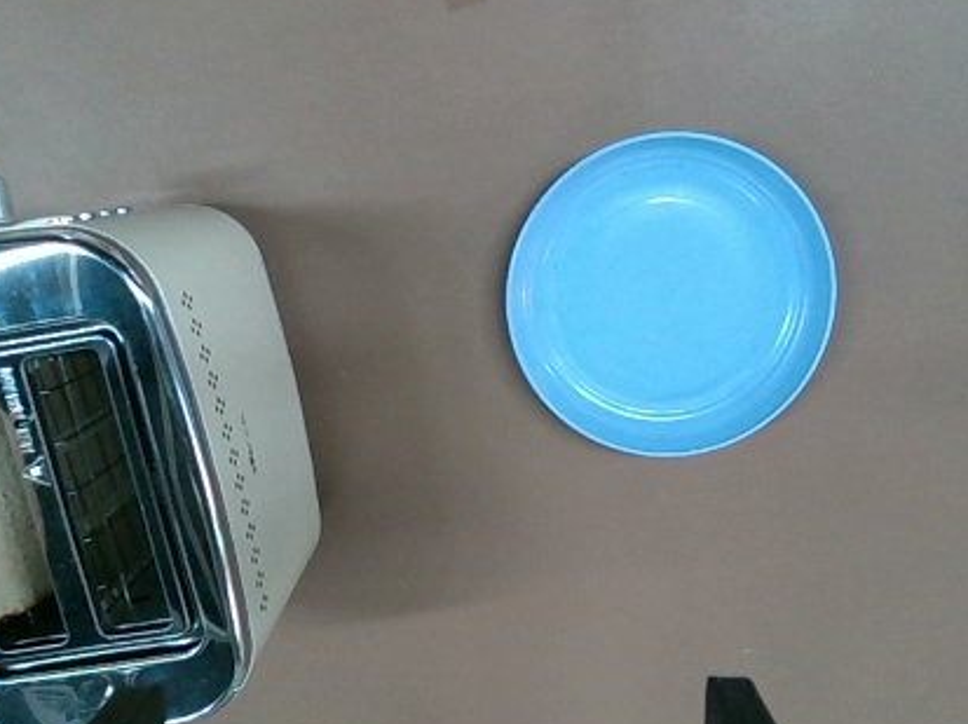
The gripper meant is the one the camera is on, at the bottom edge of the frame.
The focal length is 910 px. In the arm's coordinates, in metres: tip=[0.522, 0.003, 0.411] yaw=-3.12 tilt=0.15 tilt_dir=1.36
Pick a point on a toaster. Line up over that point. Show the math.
Toaster: at (120, 331)
Where the gripper would land: (504, 302)
Offset right in the image ~ -0.164 m
Offset up in the image ~ 0.019 m, ignoring height (the point only appears below the landing spot because of the viewpoint)
Image right, in the arm's axes = (cos(yaw), sin(yaw)) = (cos(-3.12), sin(-3.12)) = (-1.000, -0.022)
Image up, in the arm's axes = (-sin(yaw), cos(yaw)) = (0.022, -1.000)
Move = offset right * image right + offset up * image up = -0.164 * (-1.000, -0.022) + 0.019 * (0.022, -1.000) = (0.164, -0.015) m
Target = tip + move = (0.522, 0.003) + (0.164, -0.015) = (0.686, -0.012) m
Length of the move = sqrt(0.164**2 + (-0.015)**2) = 0.165 m
Lined up already (within 0.02 m)? 0.165 >= 0.02, so no
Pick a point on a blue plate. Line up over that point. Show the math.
Blue plate: at (671, 275)
Where the gripper would land: (504, 302)
Offset right in the image ~ 0.102 m
Offset up in the image ~ 0.012 m
Image right, in the arm's axes = (cos(yaw), sin(yaw)) = (cos(-3.12), sin(-3.12)) = (-1.000, -0.022)
Image up, in the arm's axes = (-sin(yaw), cos(yaw)) = (0.022, -1.000)
Move = offset right * image right + offset up * image up = 0.102 * (-1.000, -0.022) + 0.012 * (0.022, -1.000) = (-0.102, -0.014) m
Target = tip + move = (0.522, 0.003) + (-0.102, -0.014) = (0.420, -0.011) m
Length of the move = sqrt((-0.102)**2 + (-0.014)**2) = 0.103 m
Lined up already (within 0.02 m)? 0.103 >= 0.02, so no
